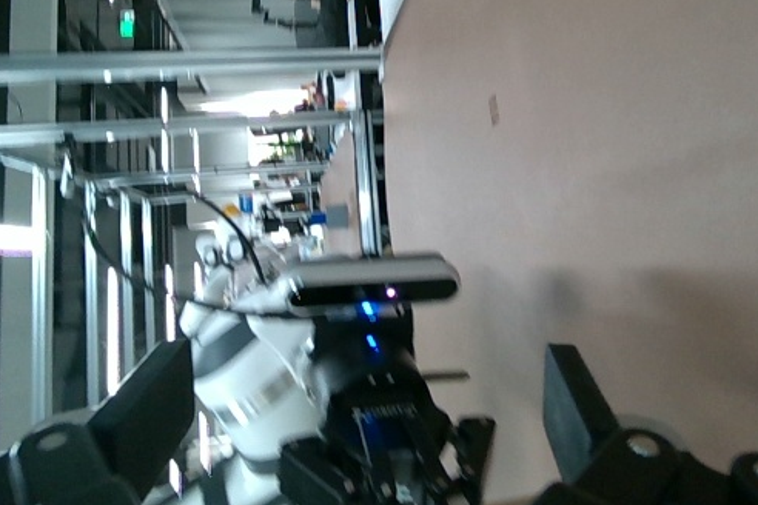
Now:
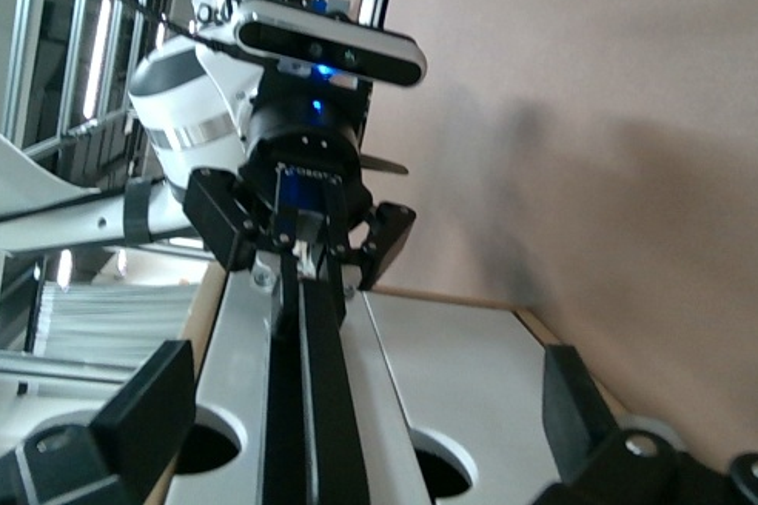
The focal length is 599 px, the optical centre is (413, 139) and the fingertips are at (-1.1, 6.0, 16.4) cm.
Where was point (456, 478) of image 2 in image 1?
out of view
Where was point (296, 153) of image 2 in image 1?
[366, 395]
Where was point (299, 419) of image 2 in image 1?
out of view
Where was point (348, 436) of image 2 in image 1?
out of view
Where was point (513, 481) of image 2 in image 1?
out of view
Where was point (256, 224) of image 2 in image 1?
[355, 482]
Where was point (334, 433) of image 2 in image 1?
out of view
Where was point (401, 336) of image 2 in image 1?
out of view
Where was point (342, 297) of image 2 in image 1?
out of view
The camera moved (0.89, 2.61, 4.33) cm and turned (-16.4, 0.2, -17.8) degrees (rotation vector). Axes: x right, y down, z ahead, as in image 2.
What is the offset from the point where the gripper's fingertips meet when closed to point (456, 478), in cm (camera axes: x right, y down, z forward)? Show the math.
Match in image 1: out of view, so can't triangulate
Depth by eye: about 20.0 cm
Right of the camera = (x - centre x) * depth / focal length = (456 - 413) * 20.0 / 599 = 1.4 cm
Down from the camera = (y - centre y) * depth / focal length = (478 - 139) * 20.0 / 599 = 11.3 cm
Offset = (right, down, depth) - fingertips = (1.4, 11.3, 20.0) - (-1.1, 6.0, 16.4) = (2.5, 5.3, 3.6) cm
Between the fingers? no
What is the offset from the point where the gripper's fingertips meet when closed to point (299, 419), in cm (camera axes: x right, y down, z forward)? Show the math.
Match in image 1: out of view, so can't triangulate
Depth by eye: about 18.6 cm
Right of the camera = (x - centre x) * depth / focal length = (299 - 413) * 18.6 / 599 = -3.5 cm
Down from the camera = (y - centre y) * depth / focal length = (419 - 139) * 18.6 / 599 = 8.7 cm
Offset = (right, down, depth) - fingertips = (-3.5, 8.7, 18.6) - (-1.1, 6.0, 16.4) = (-2.4, 2.7, 2.2) cm
Between the fingers? no
